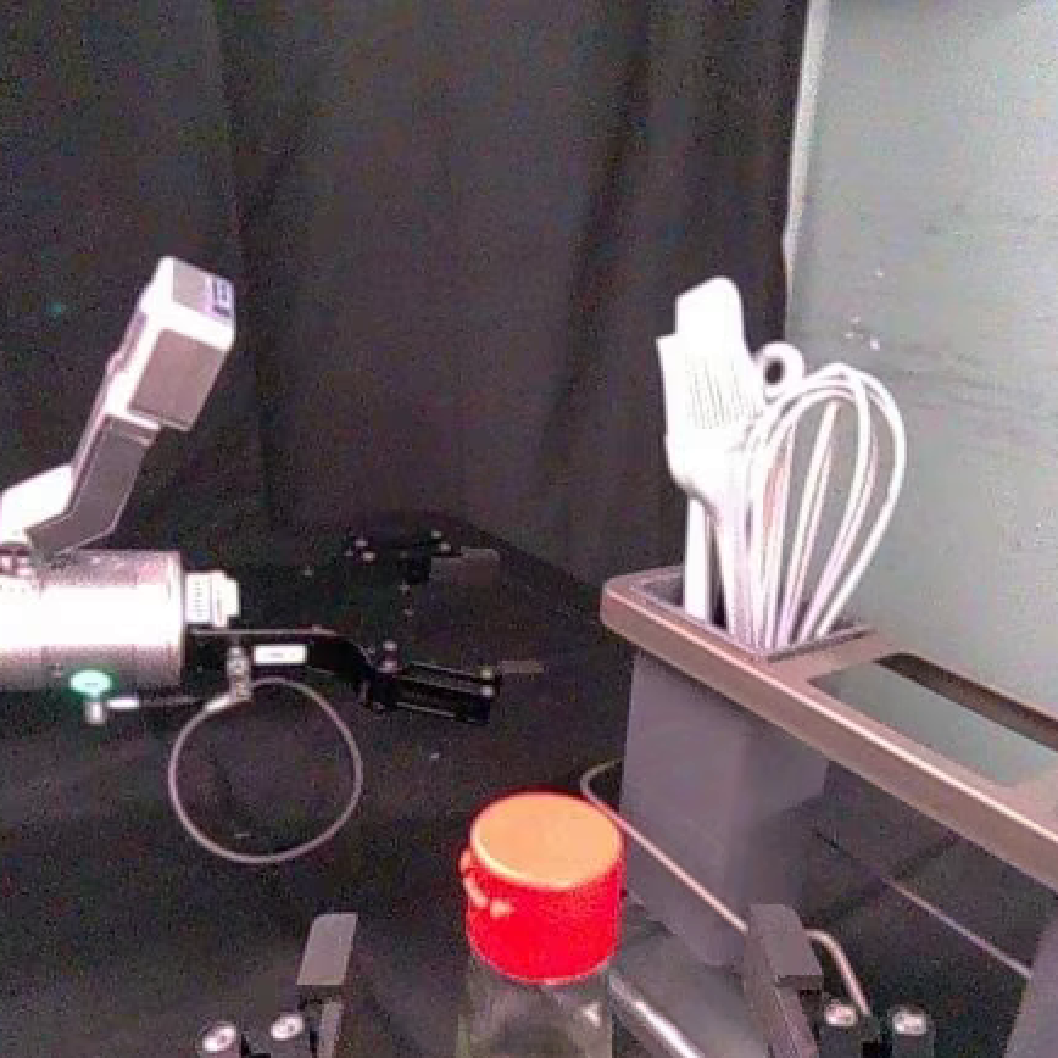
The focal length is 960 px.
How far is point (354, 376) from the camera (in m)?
0.836
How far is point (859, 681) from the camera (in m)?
0.285
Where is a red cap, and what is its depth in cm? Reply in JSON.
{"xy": [542, 864], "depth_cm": 17.1}
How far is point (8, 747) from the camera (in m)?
0.494
